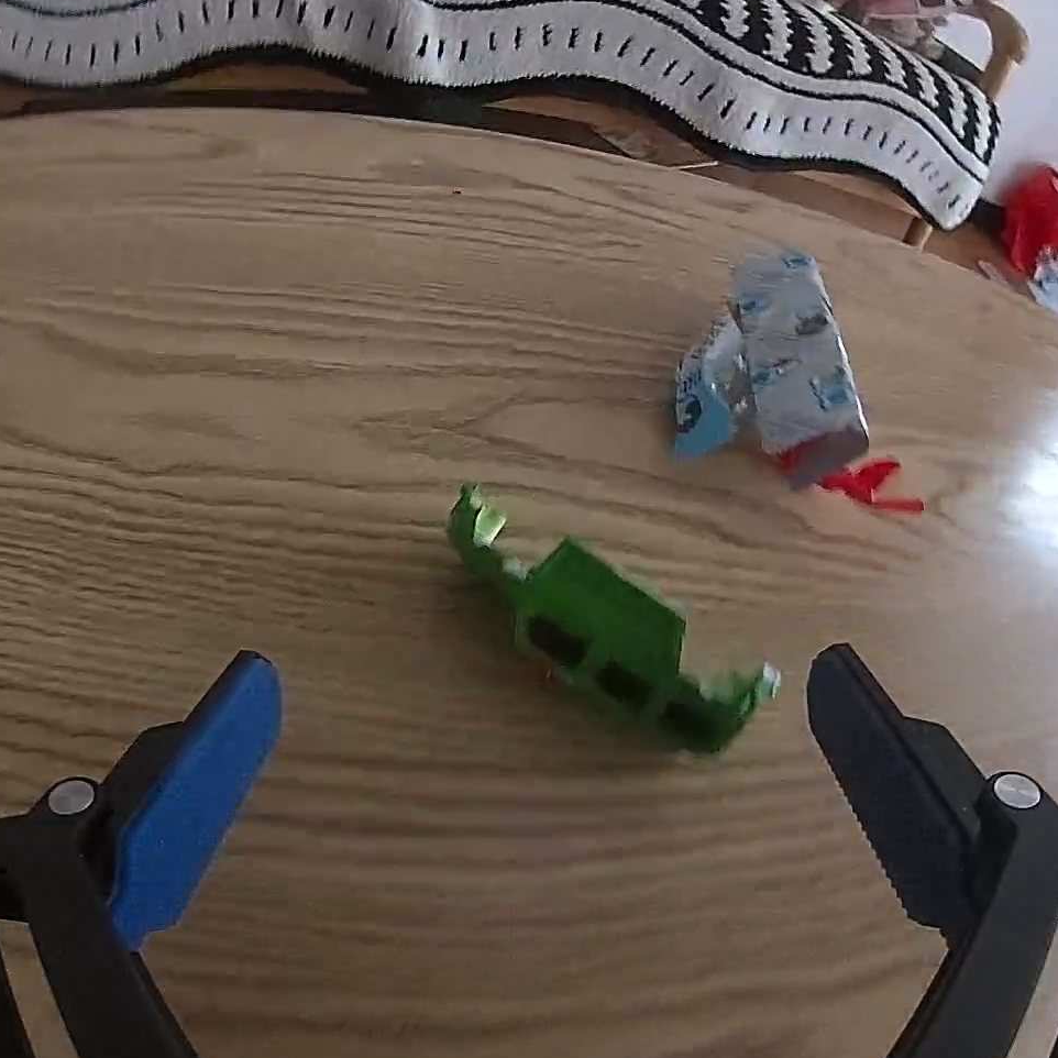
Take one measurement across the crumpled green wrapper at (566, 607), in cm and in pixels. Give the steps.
Real span ≈ 7.6 cm
Edges: (447, 530), (746, 724)
Span in the image = √((746 − 447)² + (724 − 530)²) = 356 px
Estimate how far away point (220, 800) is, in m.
0.08
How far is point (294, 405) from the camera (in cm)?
18.7
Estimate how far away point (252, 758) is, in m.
0.10
